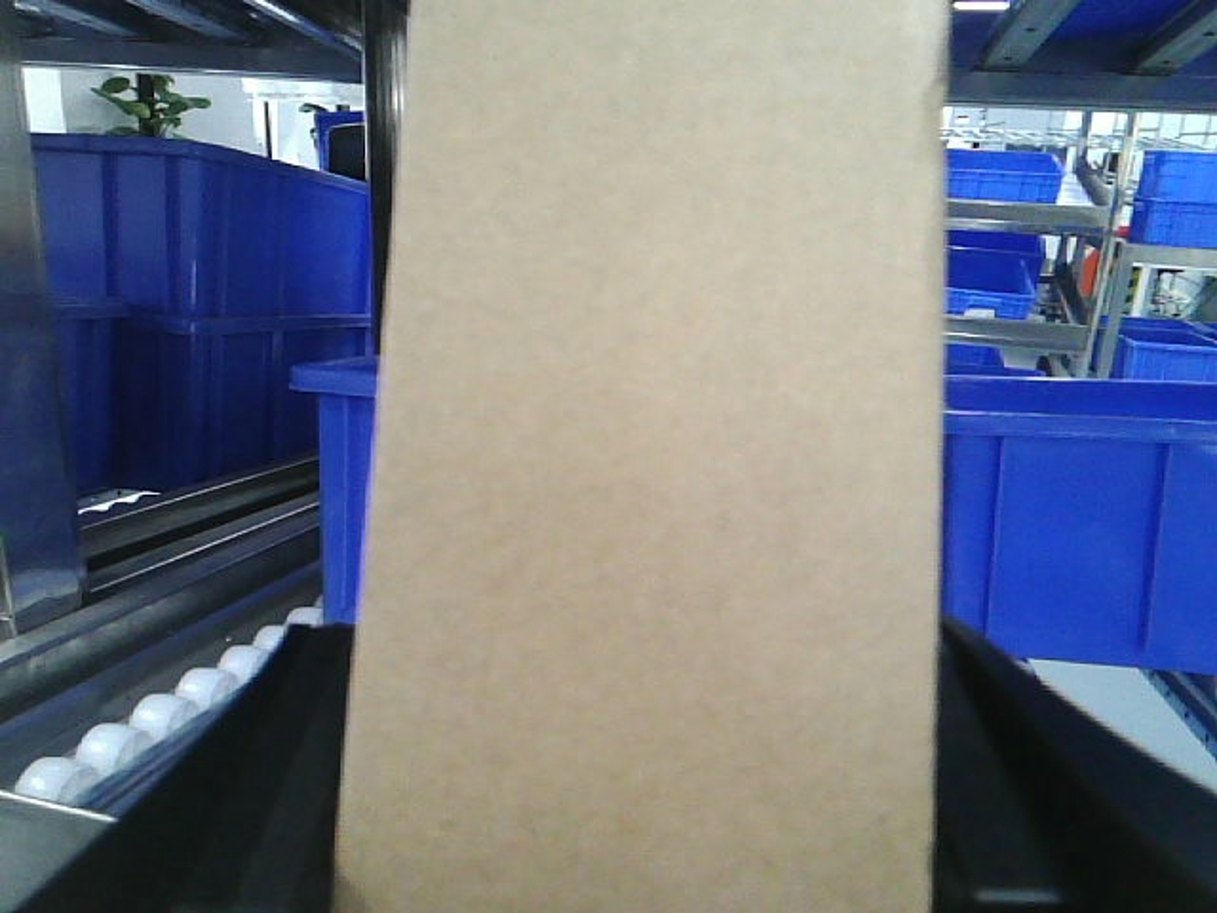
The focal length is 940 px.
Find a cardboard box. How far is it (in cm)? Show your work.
Position in the image: (645, 438)
Opposite edges: (375, 452), (940, 460)
Size in pixels = sqrt((940 - 375)**2 + (460 - 452)**2) = 565 px
Actual size ~ 4.8 cm
Distance = focal length * actual size / size in pixels = 940 * 4.8 / 565 = 8.0 cm
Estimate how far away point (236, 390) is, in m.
0.93
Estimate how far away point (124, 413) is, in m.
0.90
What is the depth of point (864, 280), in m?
0.08
